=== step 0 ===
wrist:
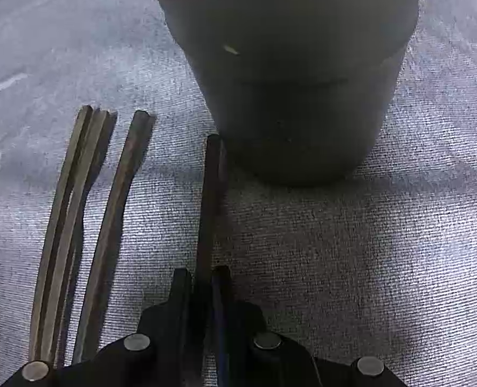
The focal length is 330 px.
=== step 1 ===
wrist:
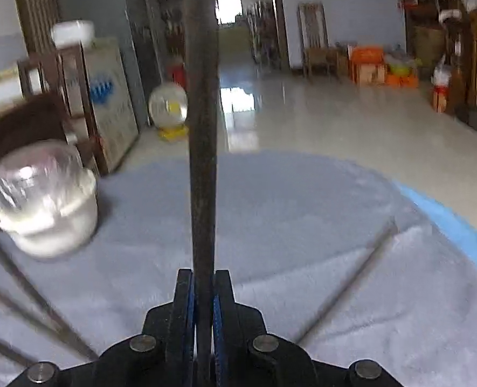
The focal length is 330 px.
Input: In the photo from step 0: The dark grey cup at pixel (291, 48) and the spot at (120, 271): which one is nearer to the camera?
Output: the dark grey cup at pixel (291, 48)
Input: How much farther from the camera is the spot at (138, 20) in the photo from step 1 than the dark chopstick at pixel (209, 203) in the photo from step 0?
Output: 255 cm
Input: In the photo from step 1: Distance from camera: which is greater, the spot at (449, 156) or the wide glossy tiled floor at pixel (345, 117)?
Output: the wide glossy tiled floor at pixel (345, 117)
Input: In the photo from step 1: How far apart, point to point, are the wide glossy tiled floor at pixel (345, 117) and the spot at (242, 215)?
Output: ~252 cm
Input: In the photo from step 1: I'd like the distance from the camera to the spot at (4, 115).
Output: ~59 cm
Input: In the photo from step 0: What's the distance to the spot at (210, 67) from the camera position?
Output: ~8 cm
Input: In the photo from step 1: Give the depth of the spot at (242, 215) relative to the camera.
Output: ~52 cm
